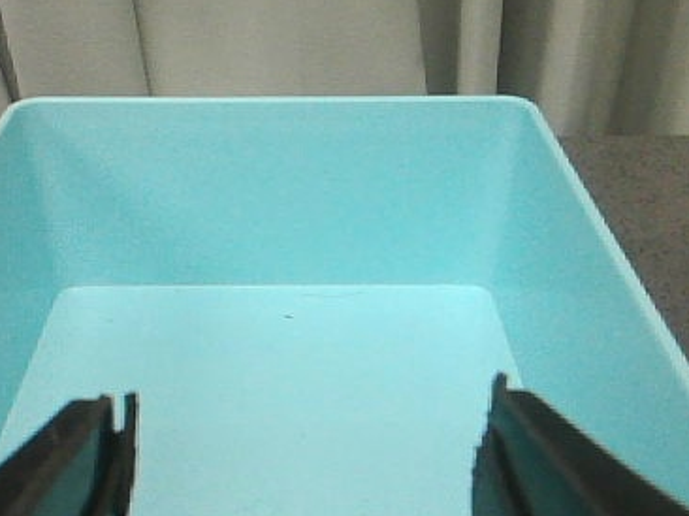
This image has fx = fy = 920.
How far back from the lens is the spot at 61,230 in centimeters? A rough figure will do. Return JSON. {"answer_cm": 45}
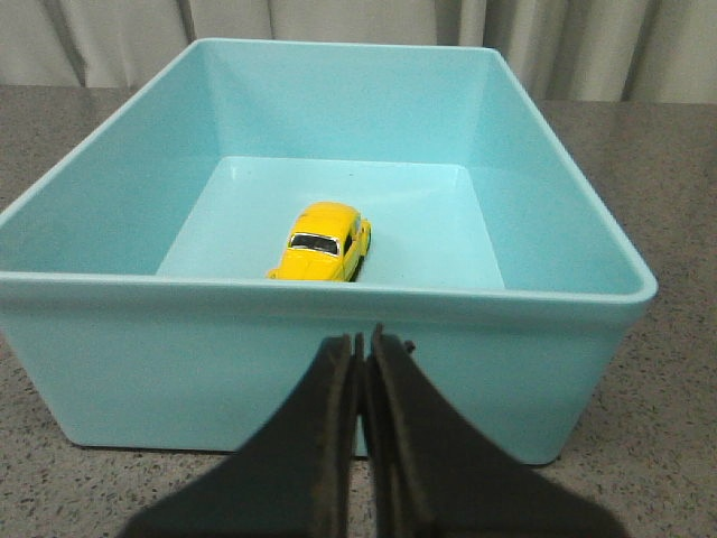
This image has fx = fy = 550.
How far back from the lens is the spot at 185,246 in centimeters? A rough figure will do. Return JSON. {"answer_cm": 37}
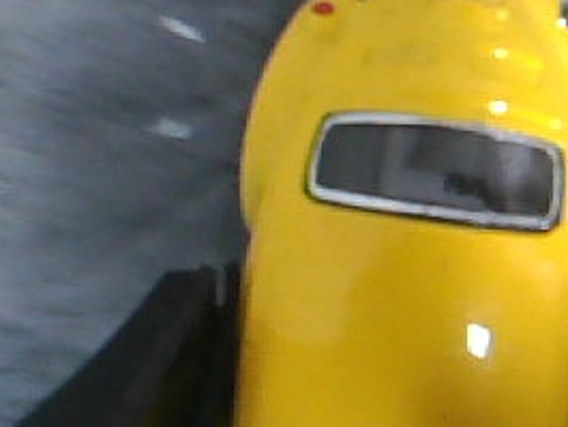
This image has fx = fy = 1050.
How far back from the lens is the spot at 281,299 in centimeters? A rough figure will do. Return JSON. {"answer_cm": 11}
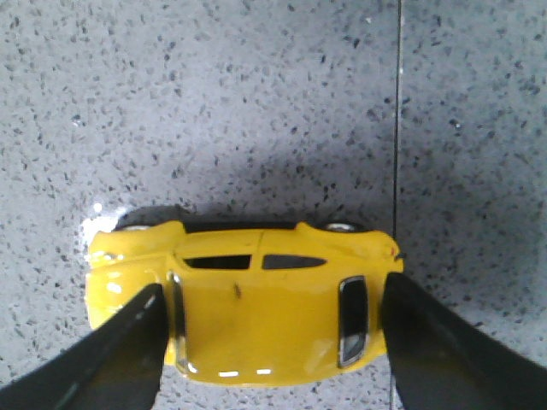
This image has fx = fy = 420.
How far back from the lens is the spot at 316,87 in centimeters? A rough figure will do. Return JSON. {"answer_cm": 14}
